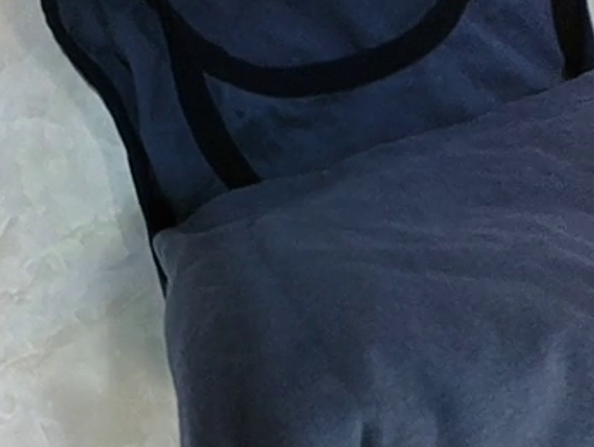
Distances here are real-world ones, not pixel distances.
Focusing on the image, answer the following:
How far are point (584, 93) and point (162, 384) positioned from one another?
0.259m

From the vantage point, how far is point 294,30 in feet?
0.882

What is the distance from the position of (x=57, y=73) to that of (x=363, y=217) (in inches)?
6.21

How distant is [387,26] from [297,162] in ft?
0.269

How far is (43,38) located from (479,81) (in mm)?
220

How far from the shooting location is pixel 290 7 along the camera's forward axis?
0.876 feet

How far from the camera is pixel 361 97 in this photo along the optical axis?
0.917 ft

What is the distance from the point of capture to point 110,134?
0.851 feet

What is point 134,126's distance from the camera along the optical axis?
0.805ft

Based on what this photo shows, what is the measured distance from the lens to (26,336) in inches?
10.35

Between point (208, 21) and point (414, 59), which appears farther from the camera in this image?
point (414, 59)

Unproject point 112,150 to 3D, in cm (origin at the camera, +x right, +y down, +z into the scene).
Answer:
(-8.5, -3.4, 26.0)

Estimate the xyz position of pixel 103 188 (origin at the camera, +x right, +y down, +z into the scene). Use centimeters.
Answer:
(-9.0, -1.6, 26.2)

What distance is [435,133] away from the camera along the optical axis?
278 mm

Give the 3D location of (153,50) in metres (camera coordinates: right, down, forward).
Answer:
(-0.063, -0.076, 0.245)

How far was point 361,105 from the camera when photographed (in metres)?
0.280

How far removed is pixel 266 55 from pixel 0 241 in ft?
0.508

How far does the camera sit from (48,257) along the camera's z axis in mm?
260

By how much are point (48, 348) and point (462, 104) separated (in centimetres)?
24.3

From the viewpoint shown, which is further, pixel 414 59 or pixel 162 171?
pixel 414 59
